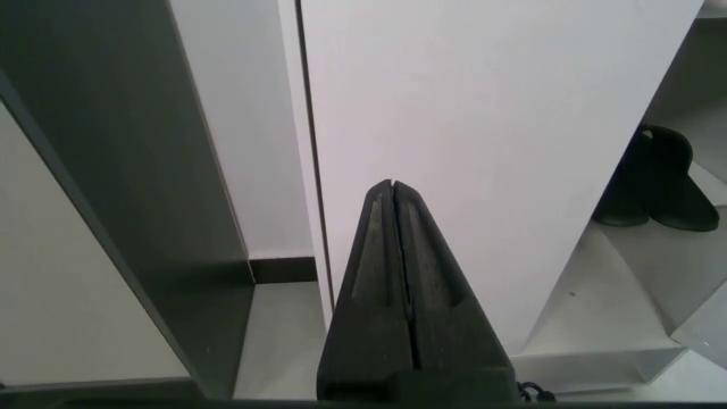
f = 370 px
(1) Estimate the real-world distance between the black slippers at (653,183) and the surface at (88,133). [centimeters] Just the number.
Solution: 48.1
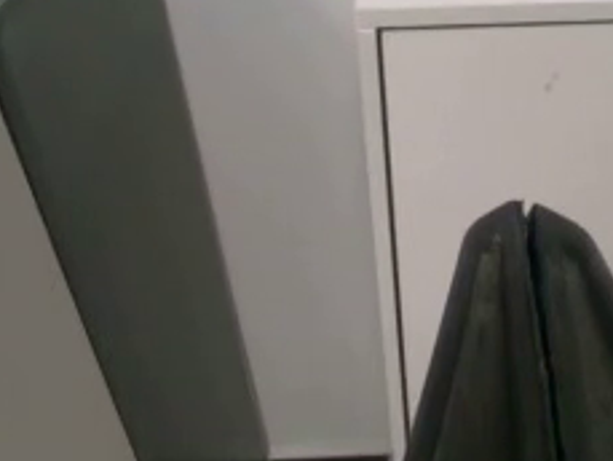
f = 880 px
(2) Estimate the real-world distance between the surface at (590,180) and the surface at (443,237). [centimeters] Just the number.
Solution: 7.8
